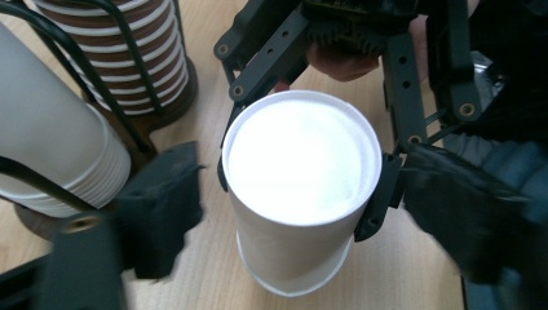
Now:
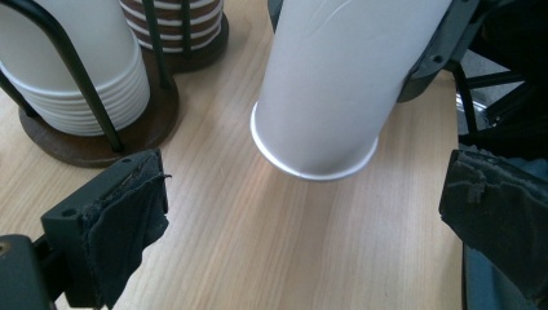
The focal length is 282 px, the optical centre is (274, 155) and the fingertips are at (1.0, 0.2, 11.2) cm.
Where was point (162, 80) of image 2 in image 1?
[139, 145]
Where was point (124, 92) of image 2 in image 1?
[102, 175]
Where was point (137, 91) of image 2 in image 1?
[115, 168]
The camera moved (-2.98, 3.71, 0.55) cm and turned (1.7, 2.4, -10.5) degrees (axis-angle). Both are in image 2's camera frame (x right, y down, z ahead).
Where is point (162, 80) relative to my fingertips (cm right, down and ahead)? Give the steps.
Match in image 1: (139, 145)
Lens distortion: small
With the camera's turn undone = (139, 145) rotated by (-1.7, -2.4, 10.5) degrees = (128, 127)
Disparity in y = 127 - 80 = 47 px
Pixels from centre = 127 - 155 = -28 px
Depth = (focal length × move down - pixels from centre × move ahead) / disparity = (282 × 3.71 - (-28) × 0.55) / 47 = (1046.22 - (-15.4)) / 47 = 1061.62 / 47 = 22.6 cm
Right of the camera = (x - centre x) × depth / focal length = (162 - 274) × 22.6 / 282 = -9.0 cm
Down from the camera = (y - centre y) × depth / focal length = (80 - 155) × 22.6 / 282 = -6.0 cm
From the fingertips = (right, down, depth) - fingertips = (-9.0, -6.0, 22.6) - (1.0, 0.2, 11.2) = (-10.0, -6.2, 11.4) cm
Would closing now pinch that exact spot? no
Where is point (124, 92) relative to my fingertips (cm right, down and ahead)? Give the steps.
Match in image 1: (102, 175)
Lens distortion: small
With the camera's turn undone = (102, 175) rotated by (-1.7, -2.4, 10.5) degrees = (84, 150)
Disparity in y = 150 - 92 = 58 px
Pixels from centre = 150 - 155 = -5 px
Depth = (focal length × move down - pixels from centre × move ahead) / disparity = (282 × 3.71 - (-5) × 0.55) / 58 = (1046.22 - (-2.75)) / 58 = 1048.97 / 58 = 18.1 cm
Right of the camera = (x - centre x) × depth / focal length = (124 - 274) × 18.1 / 282 = -9.6 cm
Down from the camera = (y - centre y) × depth / focal length = (92 - 155) × 18.1 / 282 = -4.0 cm
From the fingertips = (right, down, depth) - fingertips = (-9.6, -4.0, 18.1) - (1.0, 0.2, 11.2) = (-10.6, -4.2, 6.9) cm
Would closing now pinch that exact spot? no
